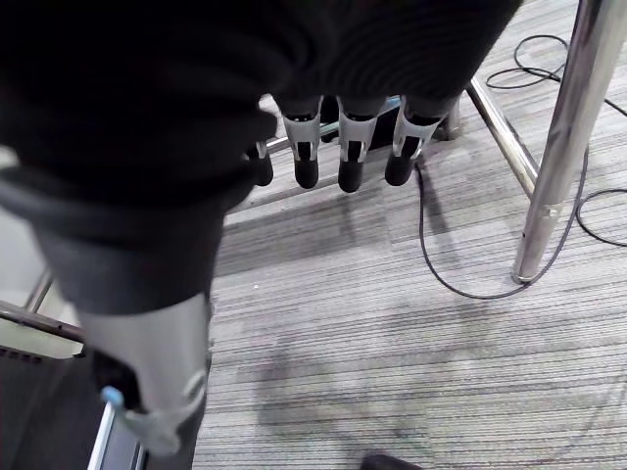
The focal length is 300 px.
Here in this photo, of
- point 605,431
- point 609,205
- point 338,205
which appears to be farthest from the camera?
point 338,205

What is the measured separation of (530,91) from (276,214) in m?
0.72

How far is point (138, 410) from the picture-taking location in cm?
7.1

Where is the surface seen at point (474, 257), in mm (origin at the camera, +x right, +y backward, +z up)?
(325, -575, -22)

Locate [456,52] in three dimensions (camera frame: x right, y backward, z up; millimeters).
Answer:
(34, -68, 44)

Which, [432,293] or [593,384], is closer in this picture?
[593,384]

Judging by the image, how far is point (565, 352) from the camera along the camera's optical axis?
44.6 centimetres

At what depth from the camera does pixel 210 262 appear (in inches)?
2.68

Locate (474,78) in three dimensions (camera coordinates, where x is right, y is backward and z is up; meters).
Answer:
(0.280, -0.495, 0.278)

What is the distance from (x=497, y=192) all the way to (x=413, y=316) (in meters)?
0.33

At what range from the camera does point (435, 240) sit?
623mm

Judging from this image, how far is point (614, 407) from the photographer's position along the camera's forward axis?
393mm

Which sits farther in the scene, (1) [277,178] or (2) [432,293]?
(1) [277,178]

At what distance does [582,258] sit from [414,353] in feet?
1.07

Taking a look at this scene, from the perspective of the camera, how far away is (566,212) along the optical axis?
552mm

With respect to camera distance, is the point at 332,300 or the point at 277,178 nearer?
the point at 332,300

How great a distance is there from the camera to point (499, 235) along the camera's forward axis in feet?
1.90

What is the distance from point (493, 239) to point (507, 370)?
24.3 centimetres

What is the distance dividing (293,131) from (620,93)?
34.74 inches

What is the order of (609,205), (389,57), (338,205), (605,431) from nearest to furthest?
(389,57) → (605,431) → (609,205) → (338,205)

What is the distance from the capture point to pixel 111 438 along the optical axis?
46.8cm

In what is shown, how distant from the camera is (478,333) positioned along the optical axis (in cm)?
50.4

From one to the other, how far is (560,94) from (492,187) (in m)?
0.46
